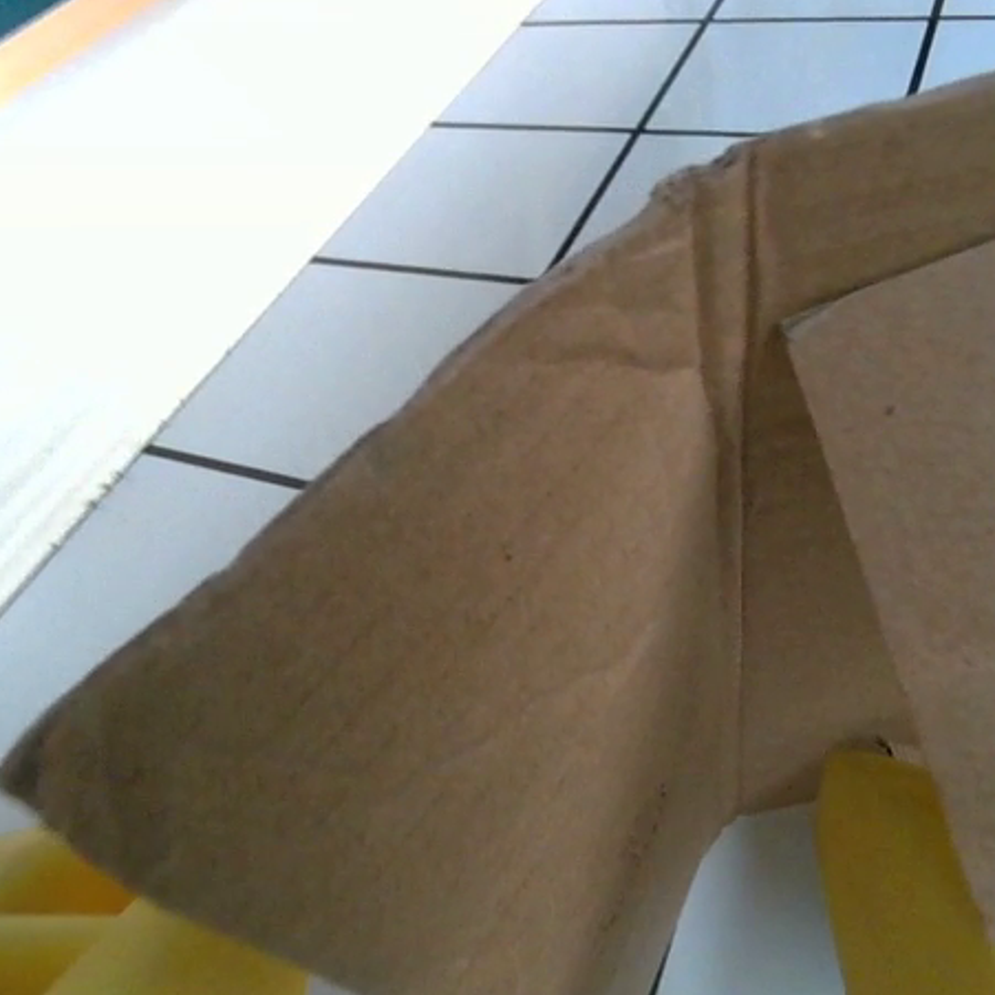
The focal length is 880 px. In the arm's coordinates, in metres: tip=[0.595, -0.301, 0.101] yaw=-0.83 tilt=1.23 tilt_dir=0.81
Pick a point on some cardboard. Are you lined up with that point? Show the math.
Cardboard: at (517, 550)
Going straight down, the gripper lands at: (573, 796)
Offset right in the image ≈ 0.003 m
Offset up in the image ≈ 0.002 m
Image right, in the arm's axes = (cos(yaw), sin(yaw)) = (cos(-0.83), sin(-0.83)) = (0.675, -0.738)
Image up, in the arm's axes = (-sin(yaw), cos(yaw)) = (0.738, 0.675)
Move = offset right · image right + offset up · image up = 0.003 · (0.675, -0.738) + 0.002 · (0.738, 0.675) = (0.004, -0.001) m
Target = tip + move = (0.595, -0.301) + (0.004, -0.001) = (0.599, -0.302) m
Length of the move = √(0.004² + (-0.001)²) = 0.004 m
Lined up (within 0.02 m)? 0.004 < 0.02, so yes
